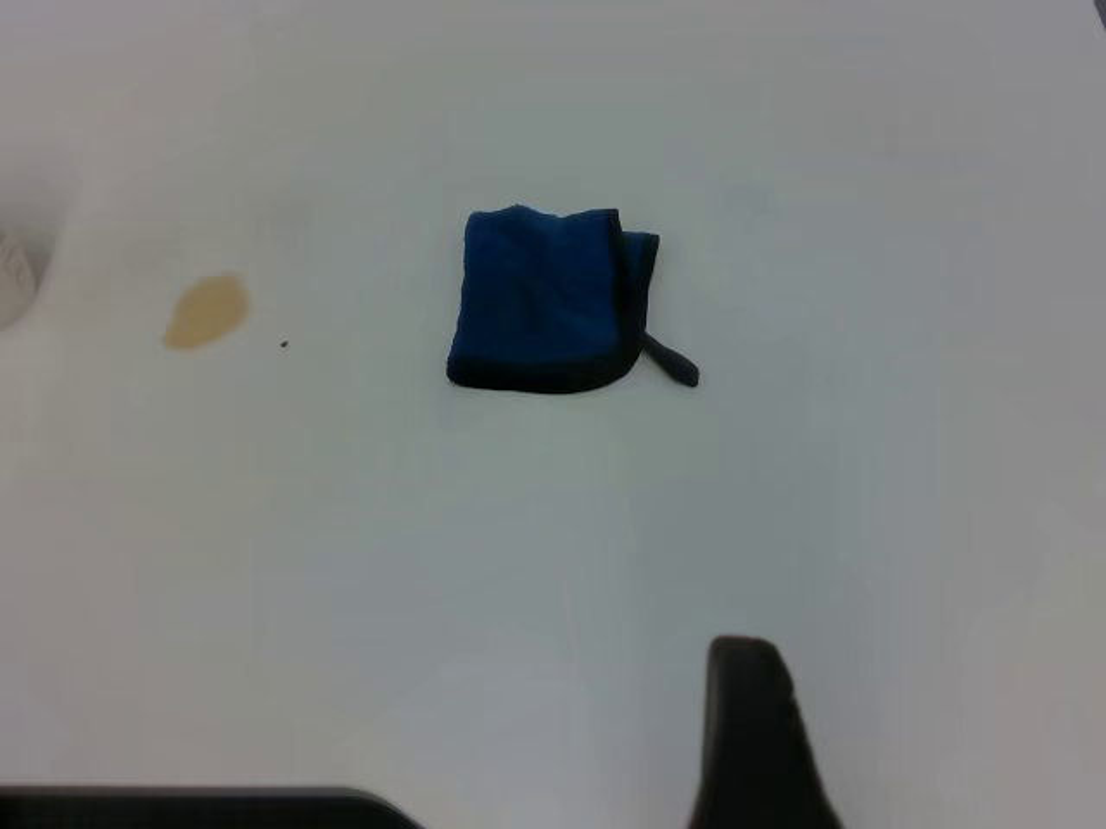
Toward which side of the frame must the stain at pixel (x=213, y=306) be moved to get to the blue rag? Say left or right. right
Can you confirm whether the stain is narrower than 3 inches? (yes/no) yes
